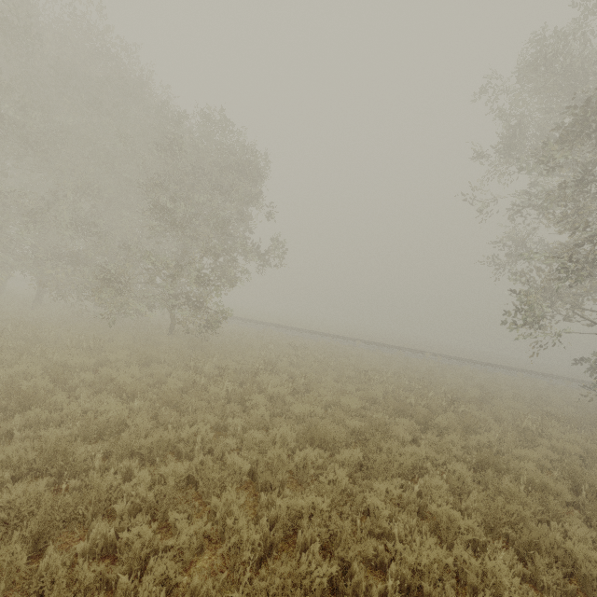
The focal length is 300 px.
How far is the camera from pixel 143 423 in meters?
6.57

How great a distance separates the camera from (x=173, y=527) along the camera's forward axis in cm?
411

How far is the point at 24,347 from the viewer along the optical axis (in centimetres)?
939

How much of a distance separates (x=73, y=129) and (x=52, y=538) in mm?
18710

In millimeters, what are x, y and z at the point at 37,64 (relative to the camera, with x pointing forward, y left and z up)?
(15805, 13804, 12372)

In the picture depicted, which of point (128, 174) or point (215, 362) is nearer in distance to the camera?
point (215, 362)

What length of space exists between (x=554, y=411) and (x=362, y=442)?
42.5ft

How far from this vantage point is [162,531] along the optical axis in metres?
4.21

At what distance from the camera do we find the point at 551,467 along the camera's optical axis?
809cm

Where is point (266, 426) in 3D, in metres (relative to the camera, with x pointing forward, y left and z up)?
(7.73, 0.83, -3.32)

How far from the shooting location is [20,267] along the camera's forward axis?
50.9 feet

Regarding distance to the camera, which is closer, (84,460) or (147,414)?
(84,460)

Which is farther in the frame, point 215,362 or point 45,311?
point 45,311

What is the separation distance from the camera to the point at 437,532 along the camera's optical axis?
5199 millimetres

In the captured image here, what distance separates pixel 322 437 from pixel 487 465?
423 centimetres

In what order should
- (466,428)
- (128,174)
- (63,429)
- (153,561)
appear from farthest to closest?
1. (128,174)
2. (466,428)
3. (63,429)
4. (153,561)

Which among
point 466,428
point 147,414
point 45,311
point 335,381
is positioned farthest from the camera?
point 45,311

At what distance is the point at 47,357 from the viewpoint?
9.20 meters

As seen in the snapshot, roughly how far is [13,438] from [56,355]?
486 cm

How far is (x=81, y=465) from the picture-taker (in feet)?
15.6

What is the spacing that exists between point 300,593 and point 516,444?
8.62m

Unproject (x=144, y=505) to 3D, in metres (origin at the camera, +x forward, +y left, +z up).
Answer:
(4.29, 2.22, -2.97)
